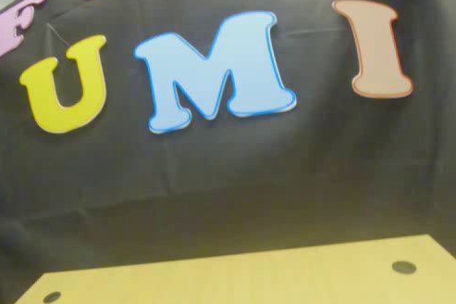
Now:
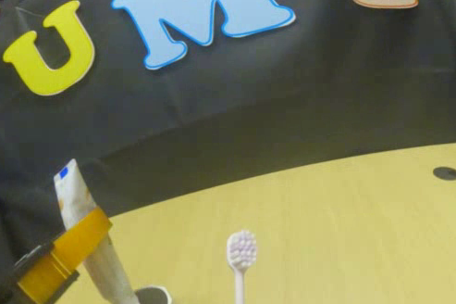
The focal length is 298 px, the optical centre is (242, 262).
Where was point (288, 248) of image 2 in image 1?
out of view
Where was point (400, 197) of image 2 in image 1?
[360, 287]
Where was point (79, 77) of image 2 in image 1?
[84, 121]
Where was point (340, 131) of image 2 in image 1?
[314, 219]
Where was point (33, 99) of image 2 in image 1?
[36, 132]
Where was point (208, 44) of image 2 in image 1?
[211, 118]
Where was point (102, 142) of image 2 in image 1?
[91, 193]
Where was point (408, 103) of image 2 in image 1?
[380, 197]
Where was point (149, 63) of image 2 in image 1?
[153, 125]
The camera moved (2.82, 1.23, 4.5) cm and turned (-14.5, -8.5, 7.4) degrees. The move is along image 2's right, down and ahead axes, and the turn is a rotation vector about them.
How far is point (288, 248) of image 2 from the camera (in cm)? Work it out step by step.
In image 1: out of view, so can't triangulate
Depth by eye ≈ 40.1 cm
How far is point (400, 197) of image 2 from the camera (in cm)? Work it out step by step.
In image 1: (360, 287)
Lens distortion: too large to triangulate
Depth by eye ≈ 41.6 cm
